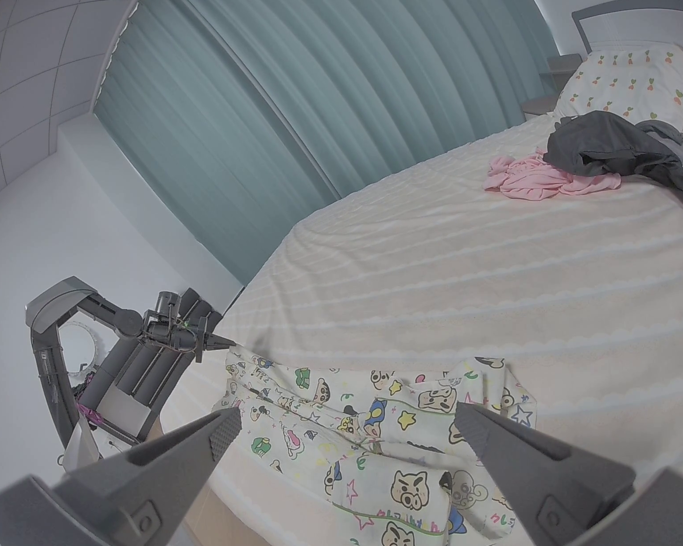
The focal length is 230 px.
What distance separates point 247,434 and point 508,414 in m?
0.430

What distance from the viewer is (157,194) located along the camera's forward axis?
6.633 ft

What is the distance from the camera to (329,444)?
0.248 m

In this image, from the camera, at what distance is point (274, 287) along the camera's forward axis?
2.939 ft

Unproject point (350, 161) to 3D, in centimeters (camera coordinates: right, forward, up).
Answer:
(6.0, 147.3, 74.9)

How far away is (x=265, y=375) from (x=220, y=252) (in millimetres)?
2308

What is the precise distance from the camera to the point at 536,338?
23.0 centimetres

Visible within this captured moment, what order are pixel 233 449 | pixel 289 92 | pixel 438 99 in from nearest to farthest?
1. pixel 233 449
2. pixel 438 99
3. pixel 289 92

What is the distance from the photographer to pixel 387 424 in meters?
0.227

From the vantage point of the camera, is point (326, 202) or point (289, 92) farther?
point (326, 202)

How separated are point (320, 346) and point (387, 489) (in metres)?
0.319

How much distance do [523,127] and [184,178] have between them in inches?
99.39

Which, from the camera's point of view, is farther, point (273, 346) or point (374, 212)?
point (374, 212)

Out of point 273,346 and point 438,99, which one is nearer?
point 273,346

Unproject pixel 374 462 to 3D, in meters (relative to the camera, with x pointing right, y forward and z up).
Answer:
(0.036, 0.199, -0.205)

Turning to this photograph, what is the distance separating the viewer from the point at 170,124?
150.7cm

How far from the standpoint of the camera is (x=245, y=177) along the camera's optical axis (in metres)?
1.733

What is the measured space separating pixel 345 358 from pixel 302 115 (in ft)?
4.994

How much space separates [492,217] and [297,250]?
85.4cm

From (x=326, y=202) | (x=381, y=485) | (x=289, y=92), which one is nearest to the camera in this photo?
(x=381, y=485)

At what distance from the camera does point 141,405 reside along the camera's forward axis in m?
1.538

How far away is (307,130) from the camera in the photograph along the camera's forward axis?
139.0cm

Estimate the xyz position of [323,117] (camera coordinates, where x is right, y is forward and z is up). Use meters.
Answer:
(-0.113, 1.319, 0.991)
